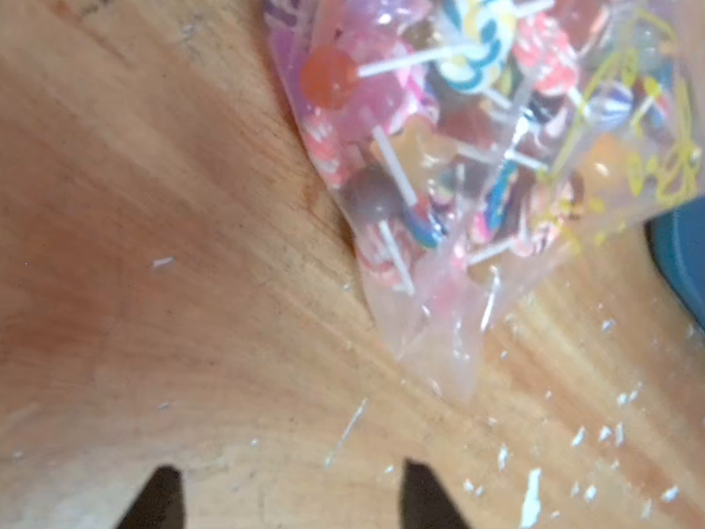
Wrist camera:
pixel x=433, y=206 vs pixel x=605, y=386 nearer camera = Pixel x=433, y=206
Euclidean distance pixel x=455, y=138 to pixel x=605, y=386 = 15.8 centimetres
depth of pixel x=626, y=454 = 25.8 centimetres
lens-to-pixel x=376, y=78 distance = 12.0 centimetres
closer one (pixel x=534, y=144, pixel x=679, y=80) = Pixel x=534, y=144
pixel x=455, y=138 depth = 13.2 centimetres
